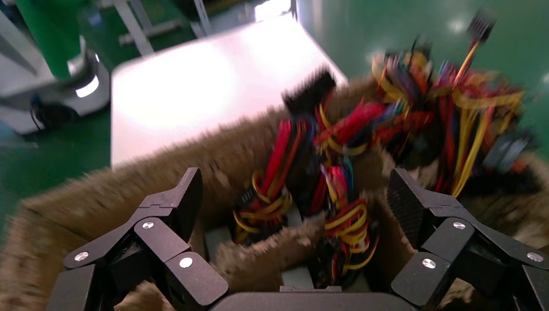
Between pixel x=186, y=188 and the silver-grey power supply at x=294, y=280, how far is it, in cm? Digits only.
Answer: 20.1
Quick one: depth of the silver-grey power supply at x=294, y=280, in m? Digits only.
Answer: 0.282
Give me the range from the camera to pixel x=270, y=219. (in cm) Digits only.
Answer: 27.2
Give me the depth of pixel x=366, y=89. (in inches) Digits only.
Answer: 10.8
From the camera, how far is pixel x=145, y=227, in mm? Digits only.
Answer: 96
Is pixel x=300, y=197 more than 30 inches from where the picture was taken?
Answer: no
